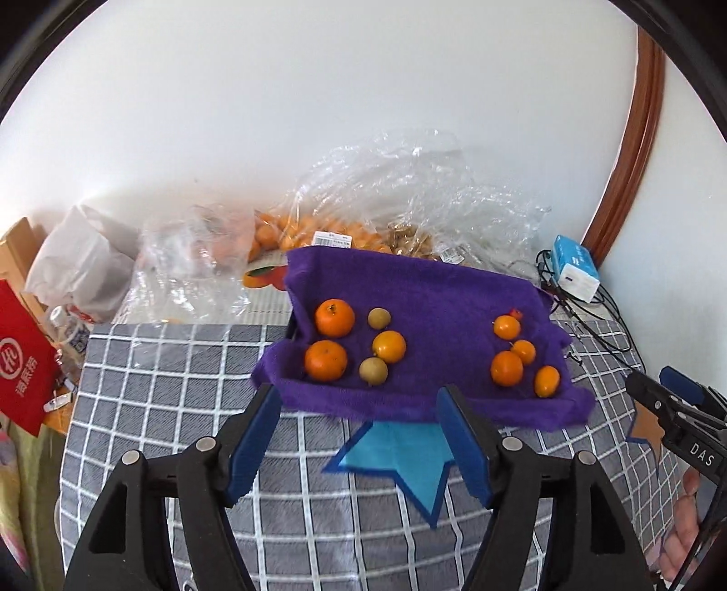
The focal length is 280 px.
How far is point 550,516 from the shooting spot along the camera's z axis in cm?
16.4

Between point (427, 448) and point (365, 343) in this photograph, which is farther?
point (365, 343)

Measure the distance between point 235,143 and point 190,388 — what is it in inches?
14.66

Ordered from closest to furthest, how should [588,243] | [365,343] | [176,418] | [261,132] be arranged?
[176,418] → [365,343] → [261,132] → [588,243]

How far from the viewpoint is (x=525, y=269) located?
0.437 m

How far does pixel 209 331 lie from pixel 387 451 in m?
0.224

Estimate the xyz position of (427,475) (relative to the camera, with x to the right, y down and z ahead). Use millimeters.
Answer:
(58, 136, 205)

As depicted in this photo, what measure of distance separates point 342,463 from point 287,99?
475mm

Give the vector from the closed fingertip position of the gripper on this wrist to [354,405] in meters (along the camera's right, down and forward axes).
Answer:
(-0.004, 0.041, 0.097)

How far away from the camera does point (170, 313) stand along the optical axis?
0.280m

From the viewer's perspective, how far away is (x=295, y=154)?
38.6 centimetres

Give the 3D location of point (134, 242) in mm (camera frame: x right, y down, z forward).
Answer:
(-477, -155, 435)

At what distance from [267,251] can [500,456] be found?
415mm

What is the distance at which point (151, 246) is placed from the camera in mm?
293

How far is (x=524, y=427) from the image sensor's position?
0.238 metres

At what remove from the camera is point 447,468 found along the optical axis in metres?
0.210

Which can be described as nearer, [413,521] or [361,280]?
[413,521]

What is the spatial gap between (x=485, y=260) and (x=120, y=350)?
52.0 cm

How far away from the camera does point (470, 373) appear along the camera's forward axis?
0.921 feet

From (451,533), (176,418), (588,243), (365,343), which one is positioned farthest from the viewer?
(588,243)

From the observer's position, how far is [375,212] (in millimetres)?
417

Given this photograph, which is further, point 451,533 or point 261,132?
point 261,132

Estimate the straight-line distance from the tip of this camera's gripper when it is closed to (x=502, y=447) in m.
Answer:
0.076

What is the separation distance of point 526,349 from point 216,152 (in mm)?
536

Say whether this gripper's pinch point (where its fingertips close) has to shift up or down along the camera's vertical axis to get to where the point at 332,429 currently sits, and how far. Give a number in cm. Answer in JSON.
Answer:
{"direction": "down", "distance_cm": 6.5}

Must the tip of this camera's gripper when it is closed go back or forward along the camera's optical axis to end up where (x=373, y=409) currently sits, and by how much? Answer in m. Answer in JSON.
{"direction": "forward", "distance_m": 0.099}

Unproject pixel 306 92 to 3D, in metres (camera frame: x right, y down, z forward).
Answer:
(-0.080, -0.336, 0.319)
